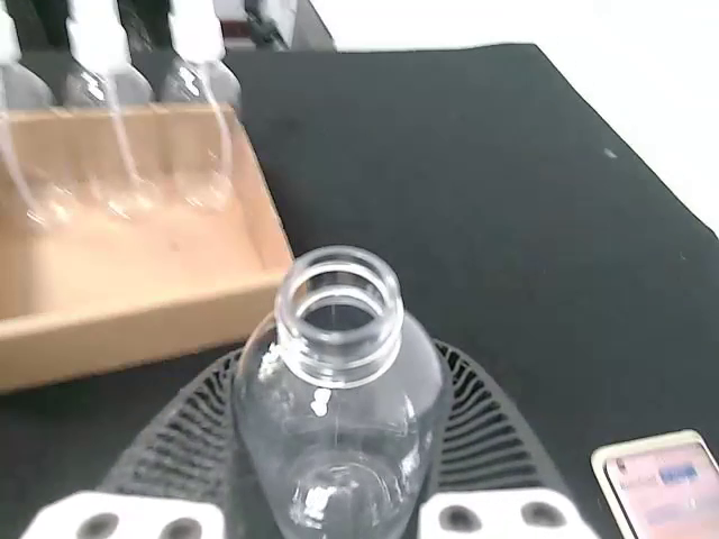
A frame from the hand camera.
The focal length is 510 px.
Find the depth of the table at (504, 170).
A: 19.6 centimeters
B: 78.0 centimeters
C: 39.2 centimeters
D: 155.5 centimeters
C: 39.2 centimeters
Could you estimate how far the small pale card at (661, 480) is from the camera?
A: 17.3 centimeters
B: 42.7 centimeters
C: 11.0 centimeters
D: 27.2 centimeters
D: 27.2 centimeters
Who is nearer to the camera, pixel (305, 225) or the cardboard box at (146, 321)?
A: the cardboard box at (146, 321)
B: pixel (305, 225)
A: the cardboard box at (146, 321)
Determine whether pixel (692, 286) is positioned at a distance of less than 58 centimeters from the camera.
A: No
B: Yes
B: Yes
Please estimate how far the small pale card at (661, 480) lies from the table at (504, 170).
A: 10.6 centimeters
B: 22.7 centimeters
B: 22.7 centimeters
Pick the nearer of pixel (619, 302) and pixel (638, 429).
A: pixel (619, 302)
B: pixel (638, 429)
B: pixel (638, 429)
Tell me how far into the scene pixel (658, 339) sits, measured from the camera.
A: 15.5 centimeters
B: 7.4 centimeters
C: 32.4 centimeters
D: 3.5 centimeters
C: 32.4 centimeters
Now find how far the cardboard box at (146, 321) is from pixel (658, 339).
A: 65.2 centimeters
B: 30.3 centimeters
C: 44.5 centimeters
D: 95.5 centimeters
B: 30.3 centimeters
